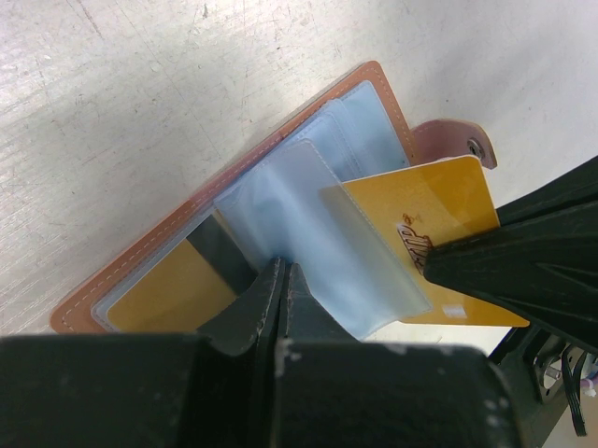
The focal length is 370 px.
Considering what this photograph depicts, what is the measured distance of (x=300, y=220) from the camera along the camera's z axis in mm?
147

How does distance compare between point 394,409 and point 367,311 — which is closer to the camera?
point 394,409

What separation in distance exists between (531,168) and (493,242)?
0.17 m

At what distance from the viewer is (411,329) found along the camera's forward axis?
0.691ft

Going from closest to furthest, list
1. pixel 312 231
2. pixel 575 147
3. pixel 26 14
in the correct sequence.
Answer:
pixel 26 14 → pixel 312 231 → pixel 575 147

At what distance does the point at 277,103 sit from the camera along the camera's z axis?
0.14 meters

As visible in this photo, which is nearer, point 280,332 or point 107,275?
point 280,332

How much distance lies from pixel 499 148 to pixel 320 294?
151 millimetres

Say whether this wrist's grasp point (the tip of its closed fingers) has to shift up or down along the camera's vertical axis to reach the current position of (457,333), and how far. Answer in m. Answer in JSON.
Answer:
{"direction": "down", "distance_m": 0.051}

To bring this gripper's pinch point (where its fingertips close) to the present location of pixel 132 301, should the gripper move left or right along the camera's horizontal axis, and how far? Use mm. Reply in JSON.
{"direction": "left", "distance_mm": 51}

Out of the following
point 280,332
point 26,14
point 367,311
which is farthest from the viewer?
point 367,311

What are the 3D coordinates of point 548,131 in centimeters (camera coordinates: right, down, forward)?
(17.3, -6.7, 24.9)

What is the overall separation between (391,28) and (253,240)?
11.4 cm

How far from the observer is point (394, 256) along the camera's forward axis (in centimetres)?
14.3

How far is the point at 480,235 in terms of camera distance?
0.383 feet

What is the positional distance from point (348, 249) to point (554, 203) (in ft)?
0.25

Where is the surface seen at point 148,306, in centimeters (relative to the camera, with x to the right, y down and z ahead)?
(-5.1, 2.7, 12.6)

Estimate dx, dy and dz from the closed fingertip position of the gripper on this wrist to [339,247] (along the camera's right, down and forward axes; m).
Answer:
(0.023, -0.009, 0.006)

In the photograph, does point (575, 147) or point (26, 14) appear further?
point (575, 147)

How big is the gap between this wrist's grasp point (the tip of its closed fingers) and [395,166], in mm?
72

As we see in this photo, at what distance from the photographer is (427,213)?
0.12 meters

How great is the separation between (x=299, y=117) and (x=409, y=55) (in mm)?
69

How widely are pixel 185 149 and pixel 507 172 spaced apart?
0.20 metres

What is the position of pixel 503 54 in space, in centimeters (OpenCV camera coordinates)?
(11.8, -10.0, 20.8)

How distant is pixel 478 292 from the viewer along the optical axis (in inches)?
4.94

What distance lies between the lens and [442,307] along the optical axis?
0.489ft

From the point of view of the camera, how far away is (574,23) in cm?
24.0
